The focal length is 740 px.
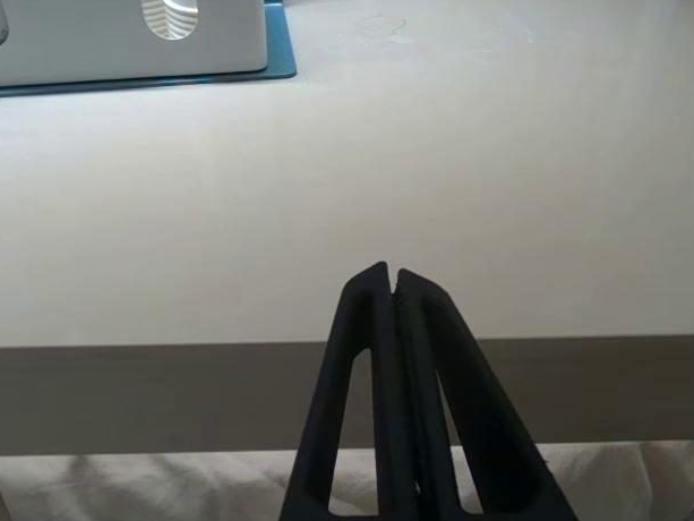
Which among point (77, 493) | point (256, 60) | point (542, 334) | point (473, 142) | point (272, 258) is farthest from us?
point (77, 493)

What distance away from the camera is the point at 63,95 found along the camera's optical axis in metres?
0.576

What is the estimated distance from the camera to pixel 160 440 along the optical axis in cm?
42.0

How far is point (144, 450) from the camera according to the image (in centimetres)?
42.9

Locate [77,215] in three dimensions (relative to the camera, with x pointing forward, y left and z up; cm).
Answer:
(45.4, 16.6, 2.7)

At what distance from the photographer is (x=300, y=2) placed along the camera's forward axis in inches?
28.51

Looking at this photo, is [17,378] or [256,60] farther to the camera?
[256,60]

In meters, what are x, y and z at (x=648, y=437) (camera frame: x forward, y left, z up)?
(0.437, -0.178, -0.106)

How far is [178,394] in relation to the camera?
39.2 centimetres

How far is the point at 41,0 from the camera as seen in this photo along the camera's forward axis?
541 mm

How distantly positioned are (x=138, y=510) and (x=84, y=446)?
0.946 ft

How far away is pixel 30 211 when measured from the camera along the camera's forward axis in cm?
45.8

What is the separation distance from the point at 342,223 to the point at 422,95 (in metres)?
0.176

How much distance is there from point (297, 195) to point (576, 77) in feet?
0.890

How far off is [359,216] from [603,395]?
0.175 metres

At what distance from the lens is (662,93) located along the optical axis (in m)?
0.585

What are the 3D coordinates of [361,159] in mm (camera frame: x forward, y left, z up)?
(506, -9, 67)

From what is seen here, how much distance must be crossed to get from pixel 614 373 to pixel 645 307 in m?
0.039

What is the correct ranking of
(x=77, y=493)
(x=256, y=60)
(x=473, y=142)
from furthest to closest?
(x=77, y=493)
(x=256, y=60)
(x=473, y=142)

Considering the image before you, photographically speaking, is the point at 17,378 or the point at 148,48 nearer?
the point at 17,378

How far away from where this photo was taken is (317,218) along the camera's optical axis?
45.4 cm
